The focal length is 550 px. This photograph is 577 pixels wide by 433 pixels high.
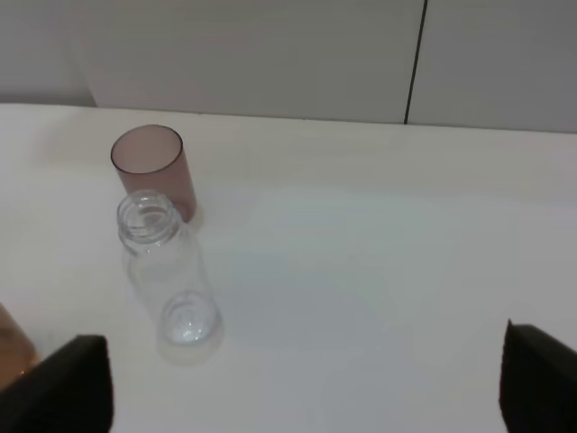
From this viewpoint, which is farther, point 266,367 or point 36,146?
point 36,146

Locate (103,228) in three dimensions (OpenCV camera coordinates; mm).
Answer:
(-195, 12, 576)

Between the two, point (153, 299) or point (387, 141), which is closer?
point (153, 299)

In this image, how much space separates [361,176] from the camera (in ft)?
2.019

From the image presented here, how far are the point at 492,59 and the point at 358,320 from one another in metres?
0.317

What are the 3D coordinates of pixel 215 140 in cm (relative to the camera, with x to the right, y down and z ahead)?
(-9.0, -9.2, 65.6)

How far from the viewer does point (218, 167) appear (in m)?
0.628

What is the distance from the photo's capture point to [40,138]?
0.664 meters

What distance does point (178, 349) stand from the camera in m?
0.489

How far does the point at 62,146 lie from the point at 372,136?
36.7cm

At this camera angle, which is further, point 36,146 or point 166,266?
point 36,146

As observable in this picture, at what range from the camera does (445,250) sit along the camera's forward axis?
1.804 ft

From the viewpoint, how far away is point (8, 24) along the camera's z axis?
2.072 ft

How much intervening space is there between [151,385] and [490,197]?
0.391m

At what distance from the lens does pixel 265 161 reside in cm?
63.3

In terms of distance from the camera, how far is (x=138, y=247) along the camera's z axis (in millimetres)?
396

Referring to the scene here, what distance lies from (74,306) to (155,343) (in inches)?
3.58

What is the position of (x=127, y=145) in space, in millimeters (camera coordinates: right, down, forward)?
(-159, -70, 537)

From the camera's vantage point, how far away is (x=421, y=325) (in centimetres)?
49.9

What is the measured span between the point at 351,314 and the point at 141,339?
0.190 m

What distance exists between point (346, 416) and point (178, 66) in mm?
433
